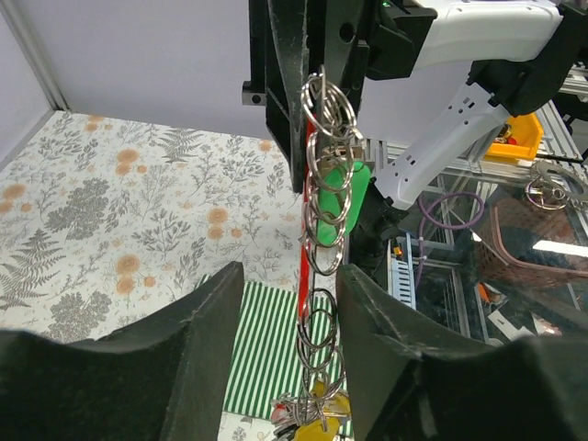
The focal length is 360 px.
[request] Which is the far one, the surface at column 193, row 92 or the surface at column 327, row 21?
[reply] The farther one is the surface at column 193, row 92.
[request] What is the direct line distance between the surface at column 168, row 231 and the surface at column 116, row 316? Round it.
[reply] Just about 17 cm.
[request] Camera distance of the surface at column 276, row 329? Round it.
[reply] It's 56 cm away.
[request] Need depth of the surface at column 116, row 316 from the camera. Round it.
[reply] Somewhere near 56 cm.
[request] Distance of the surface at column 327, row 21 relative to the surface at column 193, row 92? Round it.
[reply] 73 cm
